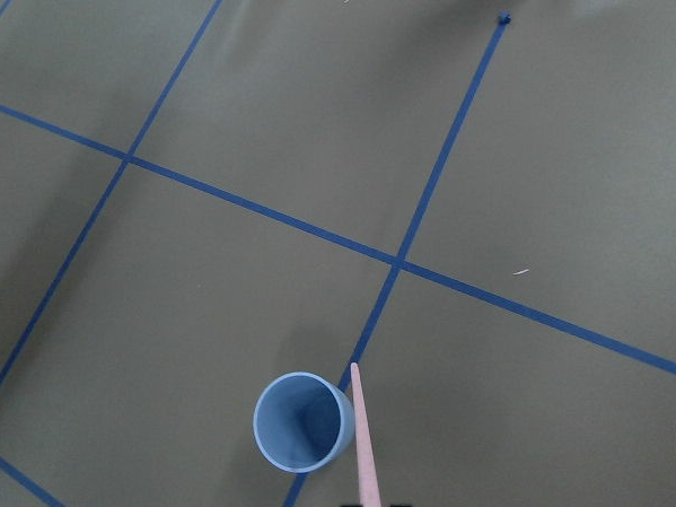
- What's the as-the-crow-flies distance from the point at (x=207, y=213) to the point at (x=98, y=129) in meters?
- 0.239 meters
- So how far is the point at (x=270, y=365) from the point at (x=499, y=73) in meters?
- 0.416 meters
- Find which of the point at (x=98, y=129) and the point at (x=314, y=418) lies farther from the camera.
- the point at (x=98, y=129)
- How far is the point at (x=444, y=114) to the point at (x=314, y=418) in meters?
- 0.364 meters
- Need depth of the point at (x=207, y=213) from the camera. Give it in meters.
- 0.636 meters
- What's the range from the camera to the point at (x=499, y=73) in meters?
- 0.597 meters
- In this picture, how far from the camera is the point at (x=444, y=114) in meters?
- 0.598 meters
